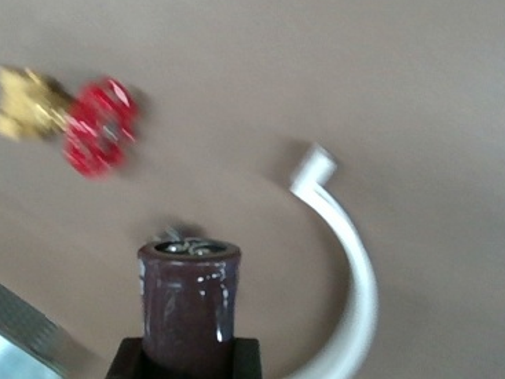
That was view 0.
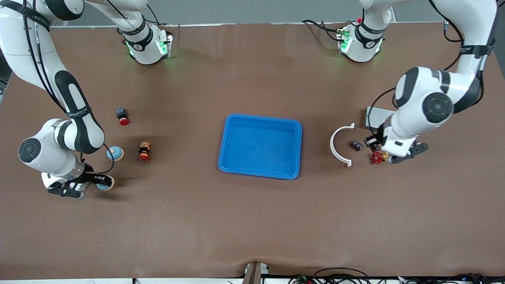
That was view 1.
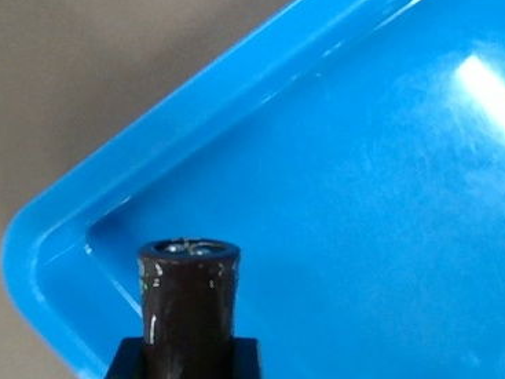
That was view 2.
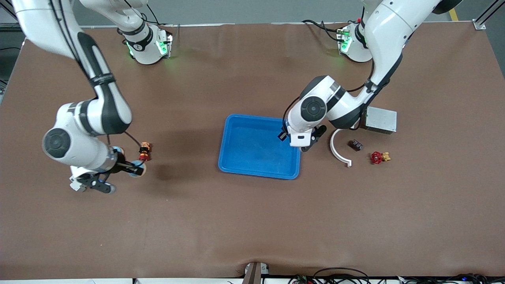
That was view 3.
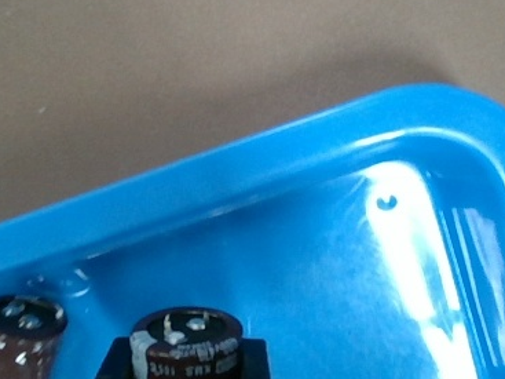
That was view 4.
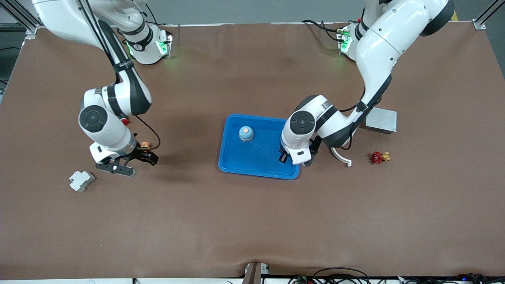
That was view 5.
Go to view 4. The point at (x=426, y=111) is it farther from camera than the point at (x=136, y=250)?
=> no
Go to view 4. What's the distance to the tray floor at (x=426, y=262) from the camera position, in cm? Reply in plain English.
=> 18.1 centimeters, roughly.
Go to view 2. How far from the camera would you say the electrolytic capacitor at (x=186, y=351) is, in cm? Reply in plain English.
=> Somewhere near 13.9 centimeters.
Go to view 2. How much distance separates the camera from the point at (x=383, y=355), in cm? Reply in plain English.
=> Approximately 23.6 centimeters.
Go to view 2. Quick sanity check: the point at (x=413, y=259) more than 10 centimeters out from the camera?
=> yes
